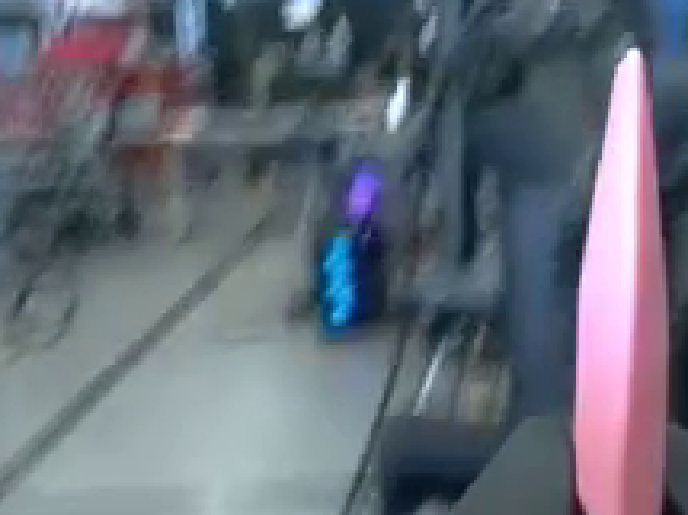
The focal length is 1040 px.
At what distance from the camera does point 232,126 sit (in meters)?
5.256

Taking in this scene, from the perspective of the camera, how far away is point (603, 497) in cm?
8.0

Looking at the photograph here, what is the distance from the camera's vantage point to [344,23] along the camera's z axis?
5.025 m

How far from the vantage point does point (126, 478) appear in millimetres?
3174

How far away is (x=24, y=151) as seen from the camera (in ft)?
17.174

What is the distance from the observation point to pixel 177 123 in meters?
5.284

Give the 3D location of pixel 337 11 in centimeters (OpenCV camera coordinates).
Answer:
(-0.9, -116.8, 501.6)

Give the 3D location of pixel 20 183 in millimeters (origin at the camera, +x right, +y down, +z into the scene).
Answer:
(-1508, -347, 5250)

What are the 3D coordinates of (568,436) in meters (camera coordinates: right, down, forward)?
(0.022, 0.017, 0.099)

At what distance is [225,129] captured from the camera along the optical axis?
17.301 feet

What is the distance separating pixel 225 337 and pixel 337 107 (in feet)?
4.442

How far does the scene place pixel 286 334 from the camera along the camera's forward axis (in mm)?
4426

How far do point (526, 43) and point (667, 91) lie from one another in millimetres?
227

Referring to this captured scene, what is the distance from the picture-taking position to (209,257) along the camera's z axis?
5.620 metres
